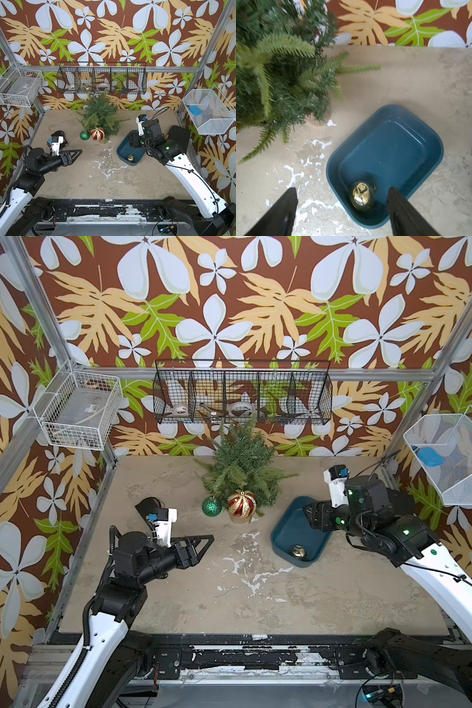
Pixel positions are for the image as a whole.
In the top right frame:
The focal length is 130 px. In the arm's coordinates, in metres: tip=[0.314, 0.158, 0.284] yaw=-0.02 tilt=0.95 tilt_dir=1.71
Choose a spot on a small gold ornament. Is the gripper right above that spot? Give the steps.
Small gold ornament: pixel (362, 196)
Spot straight below the gripper: (364, 193)
Offset right in the picture ~ -0.005 m
Offset up in the picture ~ -0.005 m
Picture right, in the arm's axes = (cos(yaw), sin(yaw)) = (cos(-0.02), sin(-0.02)) = (1.000, -0.020)
Picture up, in the arm's axes = (-sin(yaw), cos(yaw)) = (0.020, 1.000)
Move = offset right * picture right + offset up * picture up = -0.005 * (1.000, -0.020) + (-0.005) * (0.020, 1.000) = (-0.005, -0.005) m
Target = tip + move = (0.314, 0.158) + (-0.005, -0.005) = (0.309, 0.153) m
Distance to move = sqrt((-0.005)**2 + (-0.005)**2) = 0.007 m
Lined up (within 0.02 m)? 0.007 < 0.02, so yes
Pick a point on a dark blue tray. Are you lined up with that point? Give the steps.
Dark blue tray: pixel (388, 144)
Spot straight below the gripper: (364, 193)
Offset right in the picture ~ 0.070 m
Offset up in the picture ~ 0.110 m
Picture right, in the arm's axes = (cos(yaw), sin(yaw)) = (cos(-0.02), sin(-0.02)) = (1.000, -0.020)
Picture up, in the arm's axes = (-sin(yaw), cos(yaw)) = (0.020, 1.000)
Move = offset right * picture right + offset up * picture up = 0.070 * (1.000, -0.020) + 0.110 * (0.020, 1.000) = (0.072, 0.109) m
Target = tip + move = (0.314, 0.158) + (0.072, 0.109) = (0.386, 0.267) m
Distance to move = sqrt(0.072**2 + 0.109**2) = 0.131 m
Lined up (within 0.02 m)? 0.131 >= 0.02, so no
